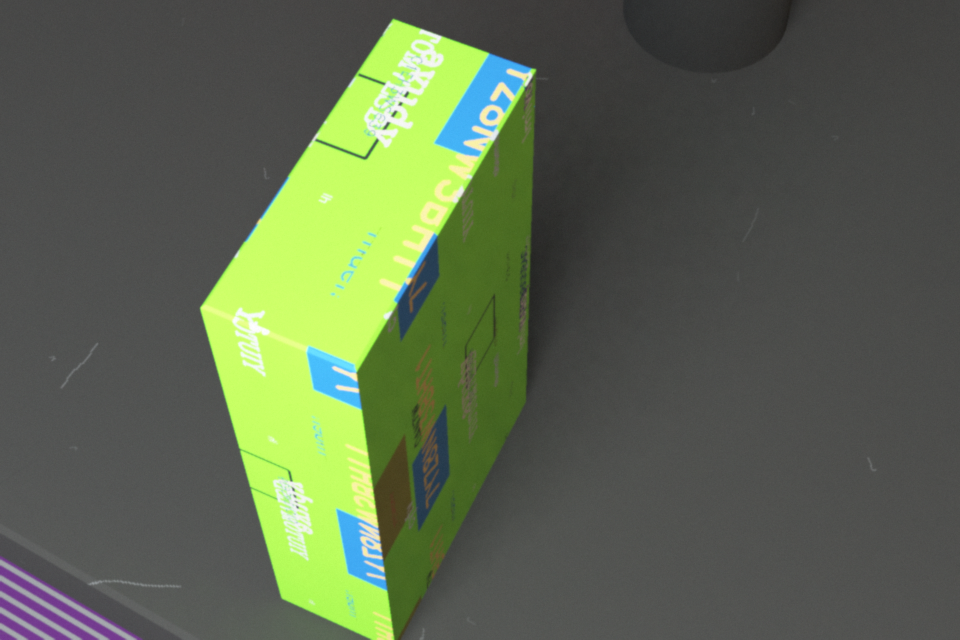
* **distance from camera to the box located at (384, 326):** 349 millimetres.
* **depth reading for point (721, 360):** 527 millimetres.
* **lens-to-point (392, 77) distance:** 384 millimetres.
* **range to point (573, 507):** 500 millimetres.
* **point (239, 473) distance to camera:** 507 millimetres.
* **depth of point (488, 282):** 418 millimetres.
